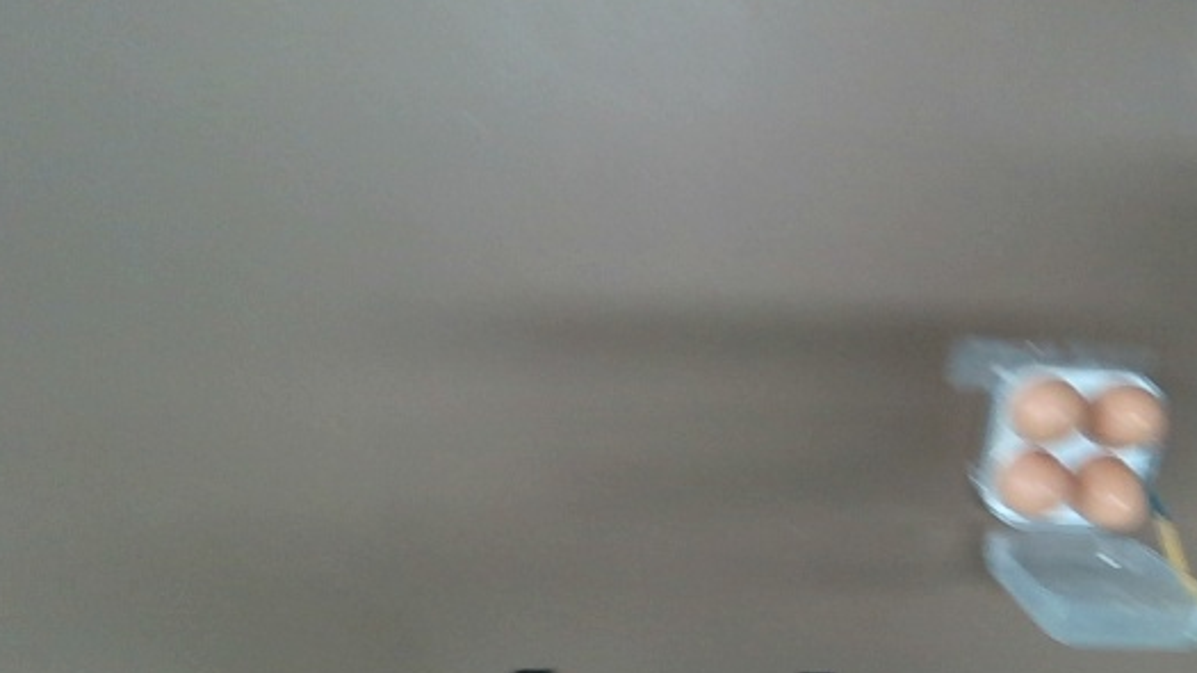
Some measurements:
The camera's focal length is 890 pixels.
- open gripper how much for the tan-orange egg at (1111,500)? In cm, please.
- 3.9 cm
- How far is the tan-orange egg at (1111,500) from me, looking through this camera? In cm, please.
- 52.6 cm
